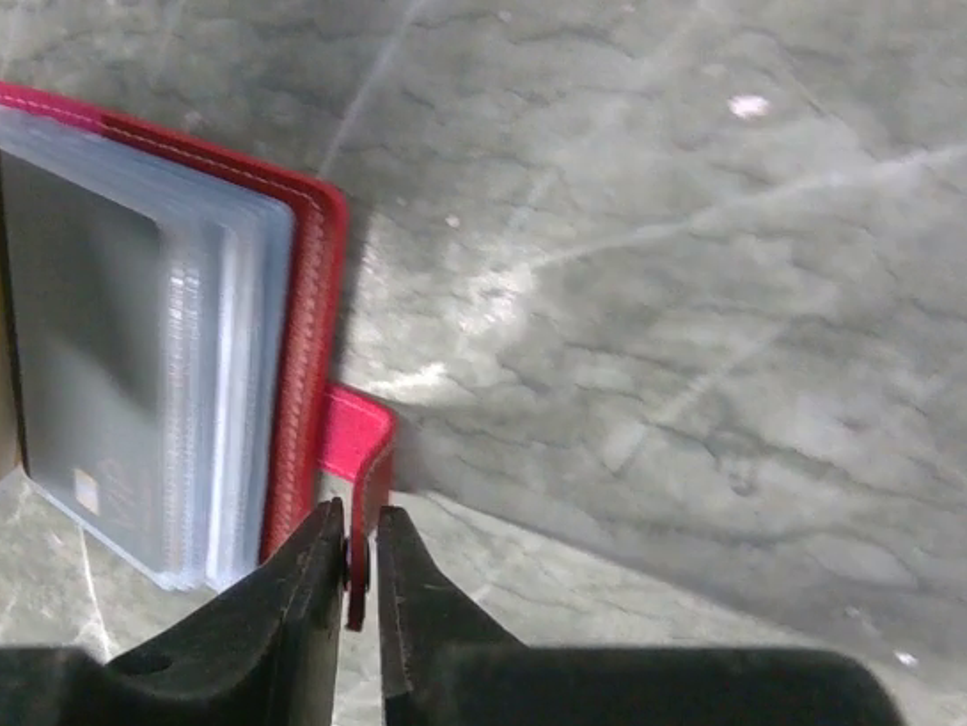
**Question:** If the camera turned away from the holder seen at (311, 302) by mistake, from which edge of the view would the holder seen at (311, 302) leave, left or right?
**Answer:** left

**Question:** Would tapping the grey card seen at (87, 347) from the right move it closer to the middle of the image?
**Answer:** no

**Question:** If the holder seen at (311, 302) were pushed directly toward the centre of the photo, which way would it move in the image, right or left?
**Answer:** right

